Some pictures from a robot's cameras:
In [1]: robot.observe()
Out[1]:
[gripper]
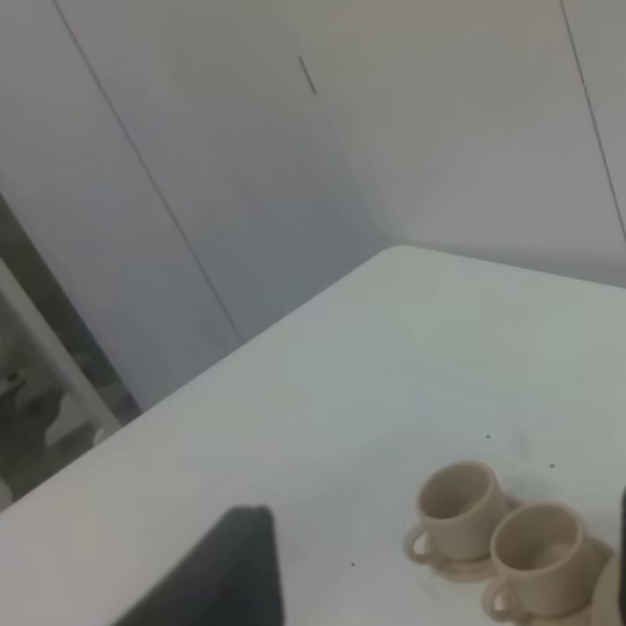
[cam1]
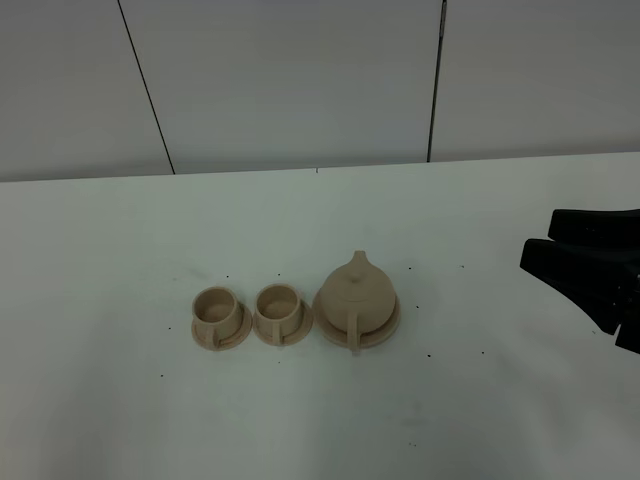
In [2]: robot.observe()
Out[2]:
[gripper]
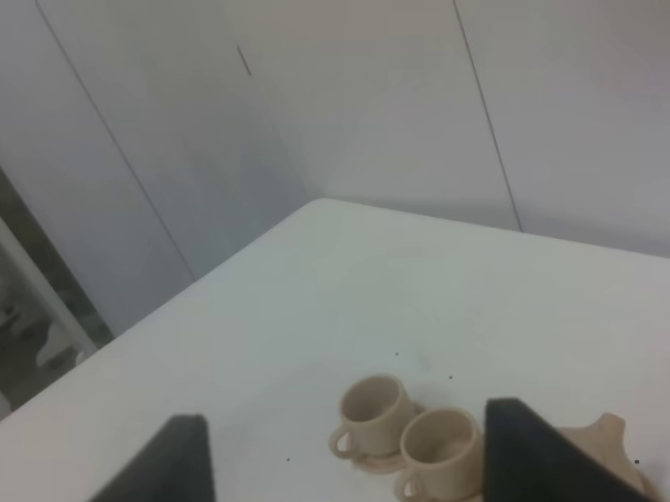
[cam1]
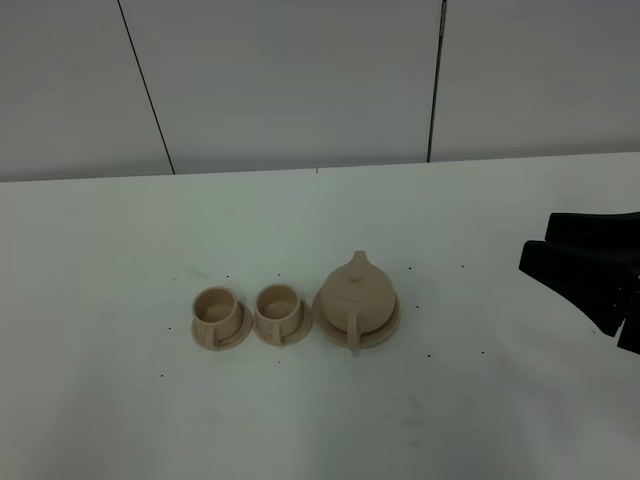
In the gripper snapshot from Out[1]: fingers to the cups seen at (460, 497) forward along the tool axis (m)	0.35
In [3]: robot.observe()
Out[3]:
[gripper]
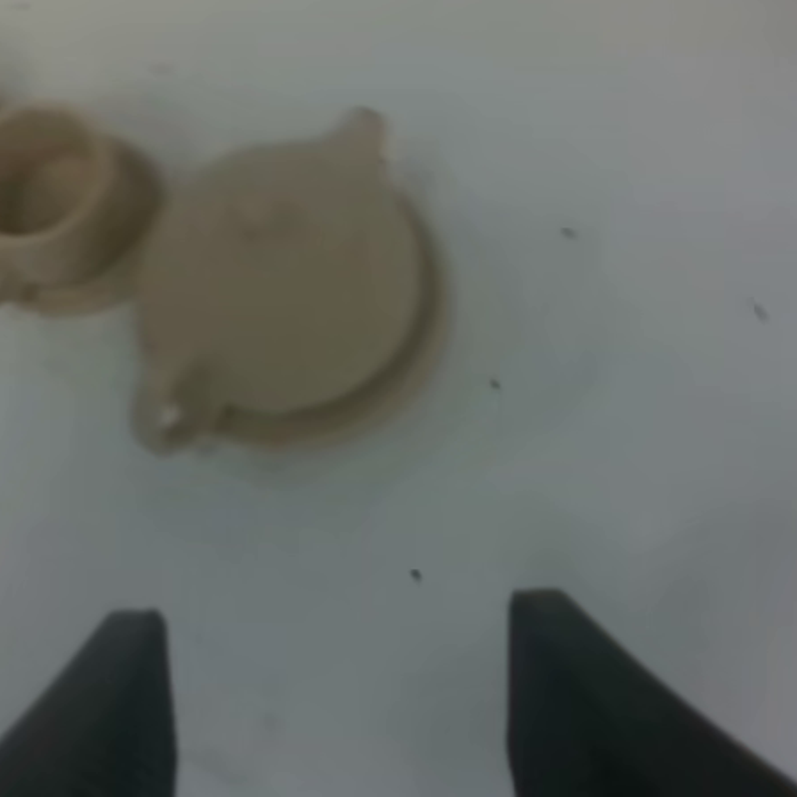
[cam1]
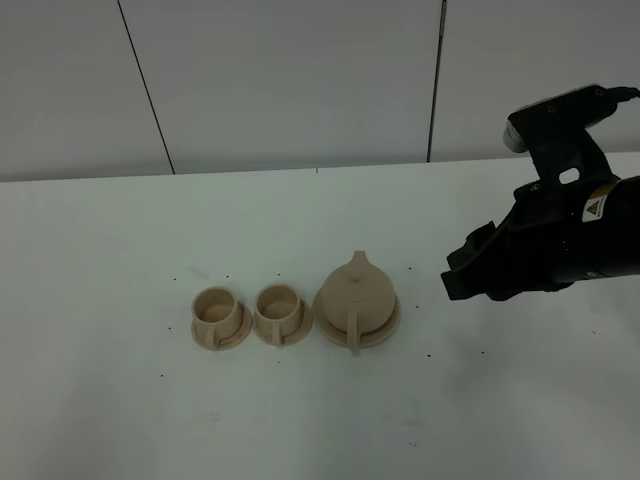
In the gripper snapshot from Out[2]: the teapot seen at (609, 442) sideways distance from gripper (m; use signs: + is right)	0.19
